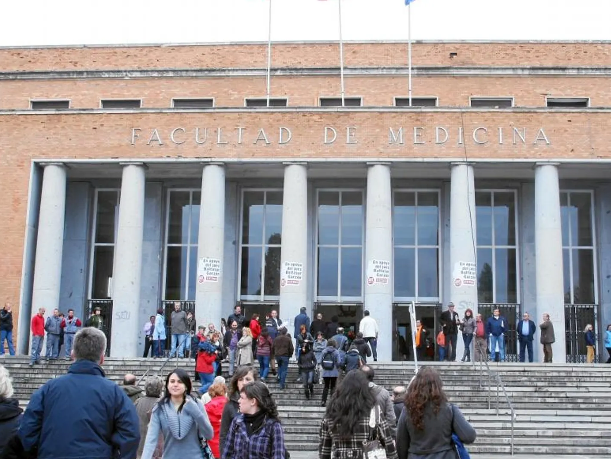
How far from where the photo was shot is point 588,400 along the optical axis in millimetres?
18931

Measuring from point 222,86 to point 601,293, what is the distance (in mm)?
14776

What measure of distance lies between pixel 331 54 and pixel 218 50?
4.13 m

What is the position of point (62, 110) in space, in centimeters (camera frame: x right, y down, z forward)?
(-744, -366, 2684)

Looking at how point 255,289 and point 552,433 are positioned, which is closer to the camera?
point 552,433

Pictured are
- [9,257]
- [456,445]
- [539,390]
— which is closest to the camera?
[456,445]

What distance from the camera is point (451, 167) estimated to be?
25858mm

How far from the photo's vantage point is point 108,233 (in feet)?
96.6

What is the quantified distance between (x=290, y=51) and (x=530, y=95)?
28.5 feet

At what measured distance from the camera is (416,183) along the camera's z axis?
28.4 meters

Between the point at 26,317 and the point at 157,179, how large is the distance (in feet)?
20.1

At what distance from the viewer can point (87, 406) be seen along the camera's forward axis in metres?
5.24

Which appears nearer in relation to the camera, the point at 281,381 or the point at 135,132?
the point at 281,381

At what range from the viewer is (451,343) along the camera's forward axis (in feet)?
78.9

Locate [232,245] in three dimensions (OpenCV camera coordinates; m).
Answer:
(-2.40, 0.52, 28.62)

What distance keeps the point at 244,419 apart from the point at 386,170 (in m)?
19.7

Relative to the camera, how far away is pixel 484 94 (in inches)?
1186

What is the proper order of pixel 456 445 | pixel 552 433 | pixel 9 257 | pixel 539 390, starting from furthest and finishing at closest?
pixel 9 257
pixel 539 390
pixel 552 433
pixel 456 445

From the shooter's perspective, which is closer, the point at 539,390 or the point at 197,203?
the point at 539,390

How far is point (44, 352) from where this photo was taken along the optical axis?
25.6 meters

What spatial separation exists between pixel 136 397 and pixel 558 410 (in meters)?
11.2

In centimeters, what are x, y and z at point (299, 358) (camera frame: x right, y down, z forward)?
(-14, 279, 1874)

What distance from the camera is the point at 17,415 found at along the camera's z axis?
19.3 feet
